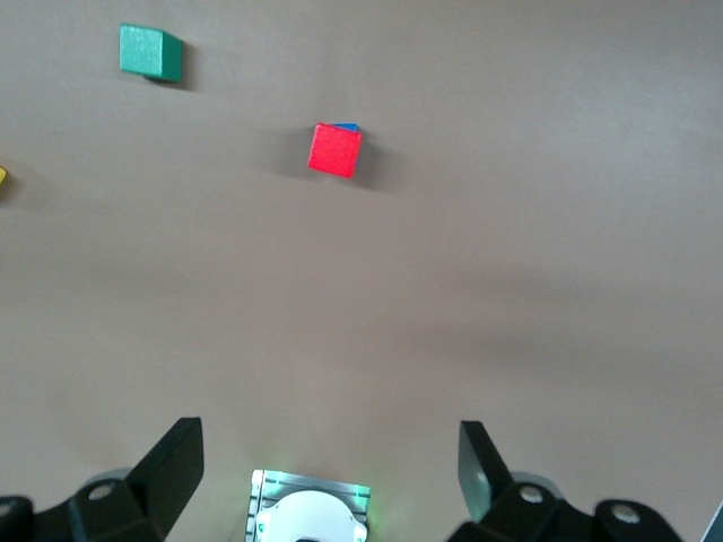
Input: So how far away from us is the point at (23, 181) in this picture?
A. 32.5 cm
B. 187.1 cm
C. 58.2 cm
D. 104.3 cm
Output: C.
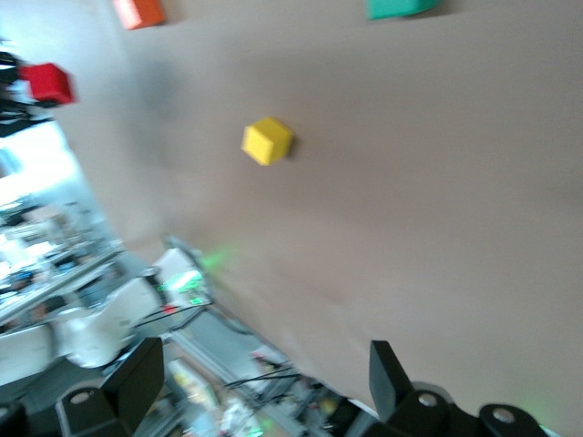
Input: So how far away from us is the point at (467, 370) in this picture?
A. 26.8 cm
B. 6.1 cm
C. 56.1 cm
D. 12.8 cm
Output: C.
